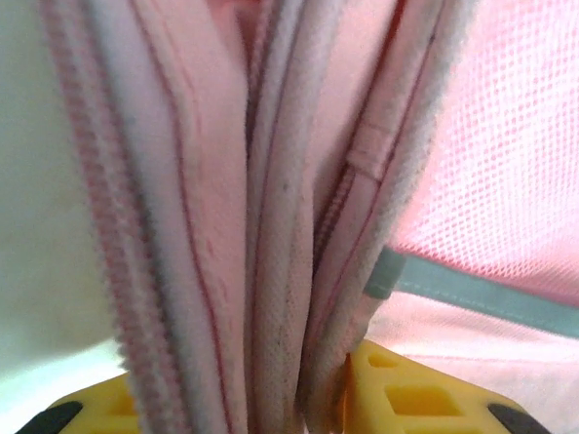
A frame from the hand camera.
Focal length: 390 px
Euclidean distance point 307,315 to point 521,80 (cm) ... 6
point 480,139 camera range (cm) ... 8
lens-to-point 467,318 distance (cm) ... 10
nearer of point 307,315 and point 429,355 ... point 307,315
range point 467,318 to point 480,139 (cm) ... 5
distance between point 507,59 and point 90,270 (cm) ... 10
